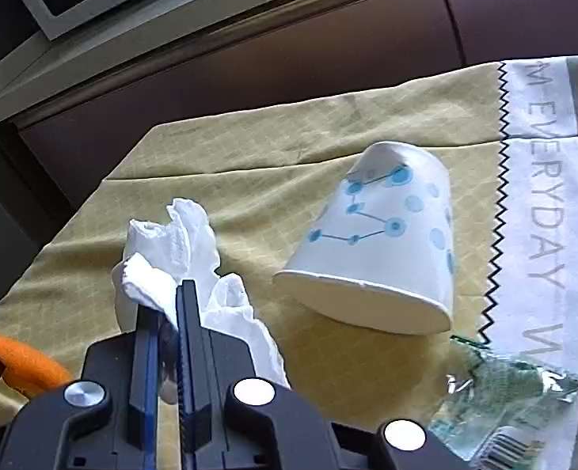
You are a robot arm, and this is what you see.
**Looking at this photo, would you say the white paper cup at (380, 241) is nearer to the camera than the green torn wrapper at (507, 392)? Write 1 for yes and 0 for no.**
0

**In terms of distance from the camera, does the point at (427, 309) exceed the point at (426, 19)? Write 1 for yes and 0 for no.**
0

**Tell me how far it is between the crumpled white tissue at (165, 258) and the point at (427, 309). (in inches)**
4.4

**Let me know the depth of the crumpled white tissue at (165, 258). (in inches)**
5.4

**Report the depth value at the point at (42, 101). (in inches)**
27.5

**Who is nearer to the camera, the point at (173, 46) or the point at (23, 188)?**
point at (173, 46)

